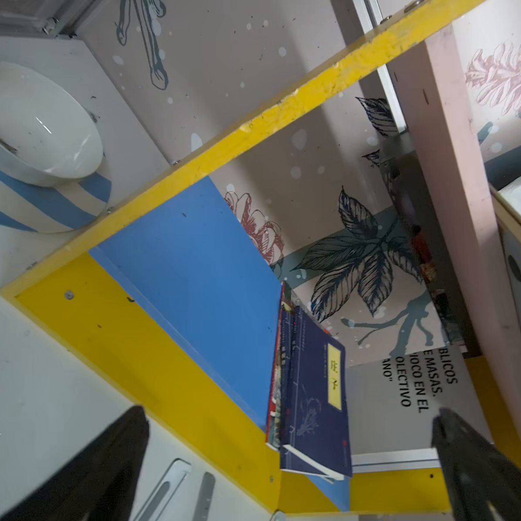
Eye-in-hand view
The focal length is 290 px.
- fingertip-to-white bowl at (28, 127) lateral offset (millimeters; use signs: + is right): -305
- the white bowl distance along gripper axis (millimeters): 301
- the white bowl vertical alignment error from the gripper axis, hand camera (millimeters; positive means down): -58
